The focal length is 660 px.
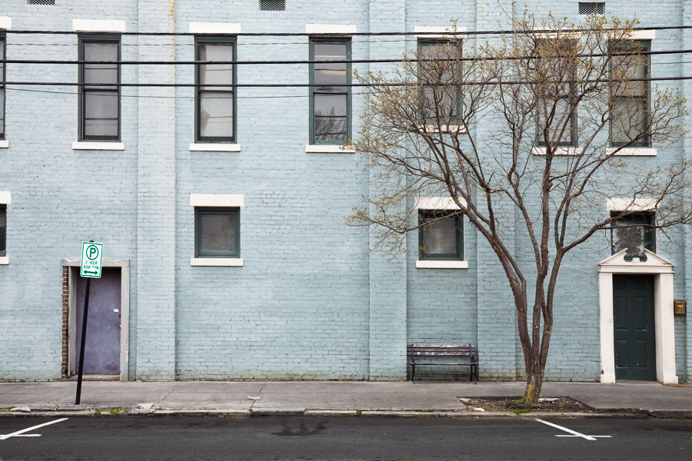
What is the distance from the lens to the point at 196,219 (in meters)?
14.0

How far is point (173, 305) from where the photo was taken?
44.9ft

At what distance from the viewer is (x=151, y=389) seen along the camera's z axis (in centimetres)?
1262

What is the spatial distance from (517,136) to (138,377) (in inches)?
364

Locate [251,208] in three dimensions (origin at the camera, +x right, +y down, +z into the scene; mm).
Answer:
(-2002, -466, 13930)

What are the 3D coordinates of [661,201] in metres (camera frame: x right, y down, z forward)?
(6.71, -0.61, 13.93)

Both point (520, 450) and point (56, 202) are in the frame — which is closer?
point (520, 450)

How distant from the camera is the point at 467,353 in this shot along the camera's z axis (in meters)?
13.7

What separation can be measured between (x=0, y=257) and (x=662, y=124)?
14.1 meters

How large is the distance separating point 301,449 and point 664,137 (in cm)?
890

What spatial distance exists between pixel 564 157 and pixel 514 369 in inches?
183

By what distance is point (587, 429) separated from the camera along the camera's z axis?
9.89m

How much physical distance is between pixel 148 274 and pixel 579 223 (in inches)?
361

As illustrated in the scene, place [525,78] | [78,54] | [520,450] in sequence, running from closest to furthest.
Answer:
[520,450], [525,78], [78,54]

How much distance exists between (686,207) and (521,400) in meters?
5.97

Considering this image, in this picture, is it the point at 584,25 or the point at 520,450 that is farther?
the point at 584,25

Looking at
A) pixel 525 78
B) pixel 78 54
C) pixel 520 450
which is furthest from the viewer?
pixel 78 54

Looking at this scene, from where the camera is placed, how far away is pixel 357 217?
1323cm

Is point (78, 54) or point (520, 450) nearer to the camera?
point (520, 450)

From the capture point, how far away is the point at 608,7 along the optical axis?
14281 millimetres

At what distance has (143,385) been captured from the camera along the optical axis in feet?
42.9

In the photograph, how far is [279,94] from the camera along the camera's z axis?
1416cm

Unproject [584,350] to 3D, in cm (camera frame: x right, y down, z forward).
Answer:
(509, 257, 1397)
